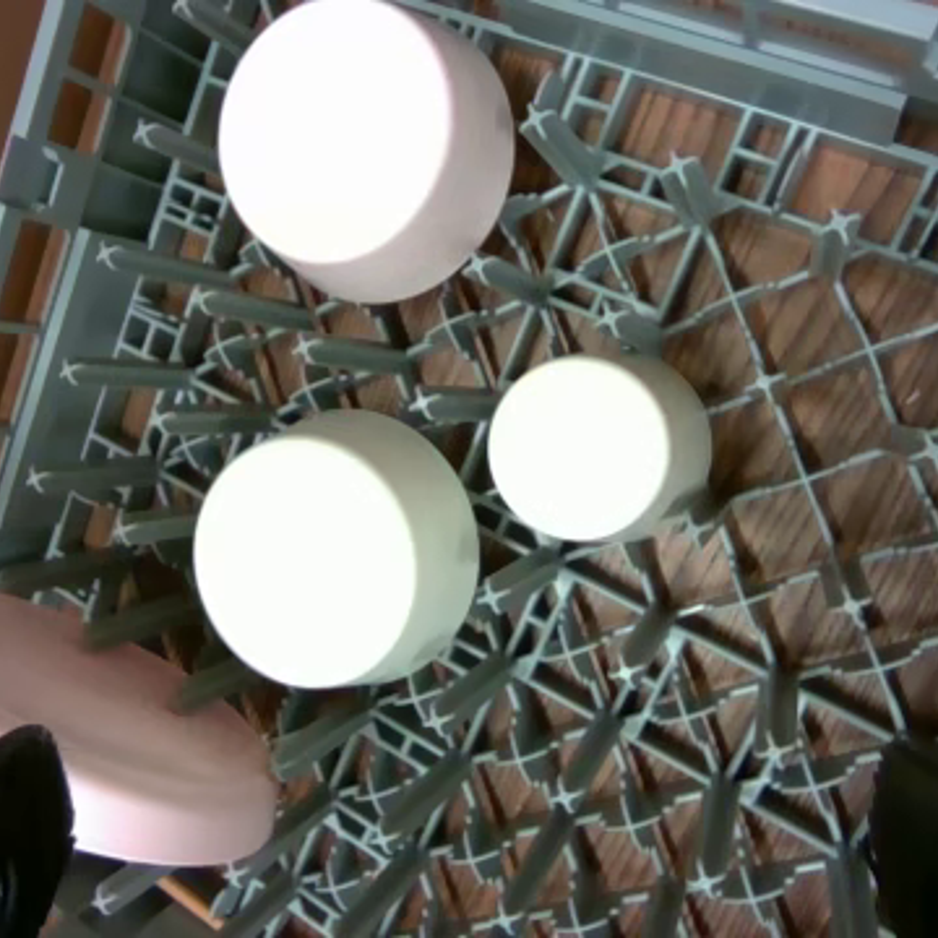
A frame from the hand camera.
Question: From where this photo was taken, how far away is the dish rack at pixel (923, 217)?
Answer: 32.2 centimetres

Question: lateral delta fingertips to the dish rack at pixel (923, 217)
Answer: right: 17.3 centimetres

Question: The dish rack at pixel (923, 217) relative to the end effector axis, up/down, as seen from the wrist camera?
Answer: up: 2.4 centimetres

